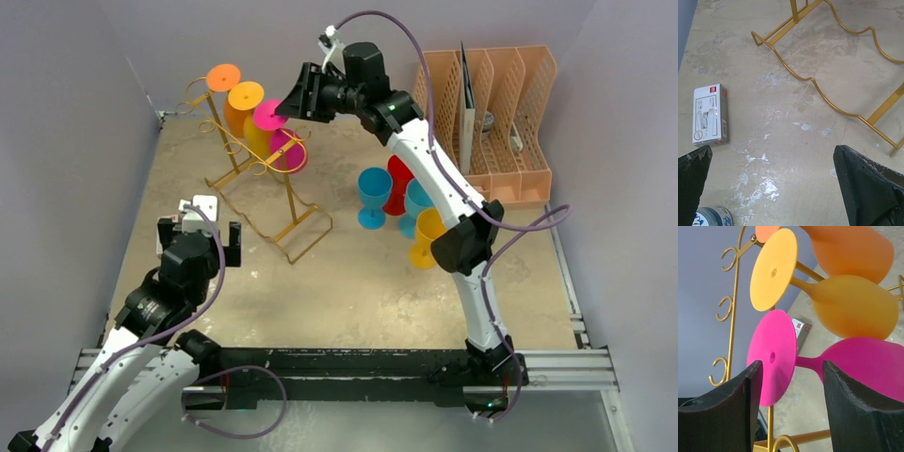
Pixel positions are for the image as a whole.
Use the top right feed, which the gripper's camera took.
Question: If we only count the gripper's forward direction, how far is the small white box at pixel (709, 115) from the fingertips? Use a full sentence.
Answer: The fingertips would draw even with the small white box at pixel (709, 115) after a forward move of 6.4 in.

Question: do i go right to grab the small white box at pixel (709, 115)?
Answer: nope

